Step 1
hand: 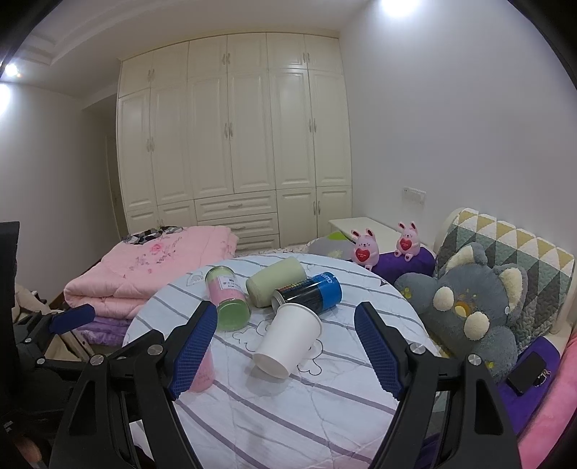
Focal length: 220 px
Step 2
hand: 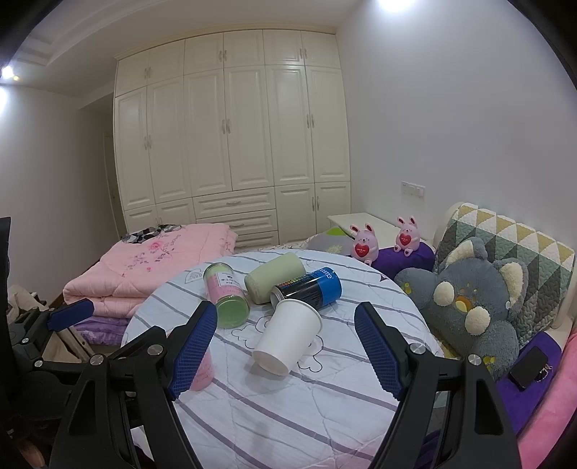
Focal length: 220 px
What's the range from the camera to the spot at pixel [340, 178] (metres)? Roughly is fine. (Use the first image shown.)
2.1 m.
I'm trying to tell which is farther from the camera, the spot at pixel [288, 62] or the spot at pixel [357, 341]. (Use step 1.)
The spot at pixel [288, 62].
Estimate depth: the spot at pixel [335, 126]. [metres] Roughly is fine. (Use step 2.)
1.9 m.
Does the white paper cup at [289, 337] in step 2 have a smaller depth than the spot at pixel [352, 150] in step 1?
Yes.
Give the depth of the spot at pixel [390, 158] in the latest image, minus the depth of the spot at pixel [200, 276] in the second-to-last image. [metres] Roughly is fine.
0.9 m.
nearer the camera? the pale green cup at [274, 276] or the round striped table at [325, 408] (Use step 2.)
The round striped table.
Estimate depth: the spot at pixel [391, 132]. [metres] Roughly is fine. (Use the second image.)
1.3 m.
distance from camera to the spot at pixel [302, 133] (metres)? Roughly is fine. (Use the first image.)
1.9 m.
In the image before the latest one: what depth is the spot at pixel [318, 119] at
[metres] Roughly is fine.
1.9 m.
